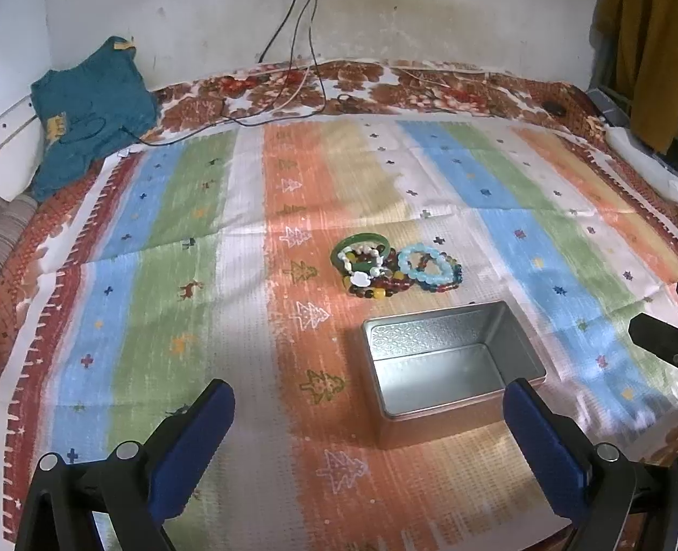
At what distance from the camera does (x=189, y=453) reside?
0.078 metres

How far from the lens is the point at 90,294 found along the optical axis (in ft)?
1.197

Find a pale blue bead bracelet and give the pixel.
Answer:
[424,270]

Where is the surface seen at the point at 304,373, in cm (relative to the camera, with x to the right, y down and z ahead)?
(-3.3, 9.1, 29.9)

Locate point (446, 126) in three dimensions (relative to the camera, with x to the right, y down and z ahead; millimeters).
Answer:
(262, -378, 739)

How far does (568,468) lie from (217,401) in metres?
0.107

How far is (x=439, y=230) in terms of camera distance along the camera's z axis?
45.1 centimetres

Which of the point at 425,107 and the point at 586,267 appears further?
the point at 425,107

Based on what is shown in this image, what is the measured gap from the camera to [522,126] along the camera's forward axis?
811 millimetres

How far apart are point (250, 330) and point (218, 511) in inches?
7.21

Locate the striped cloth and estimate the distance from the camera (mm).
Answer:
(148, 285), 377 mm

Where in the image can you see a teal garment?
(88, 108)

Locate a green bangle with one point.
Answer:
(361, 253)

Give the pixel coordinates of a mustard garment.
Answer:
(658, 28)

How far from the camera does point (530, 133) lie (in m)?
0.775

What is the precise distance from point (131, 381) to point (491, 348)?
1.234 feet

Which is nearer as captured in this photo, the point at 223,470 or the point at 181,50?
the point at 223,470

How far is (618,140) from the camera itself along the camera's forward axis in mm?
761

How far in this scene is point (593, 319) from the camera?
1.111 feet

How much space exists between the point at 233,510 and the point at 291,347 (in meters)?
0.165

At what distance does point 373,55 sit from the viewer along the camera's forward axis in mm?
931

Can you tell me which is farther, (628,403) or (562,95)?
(562,95)
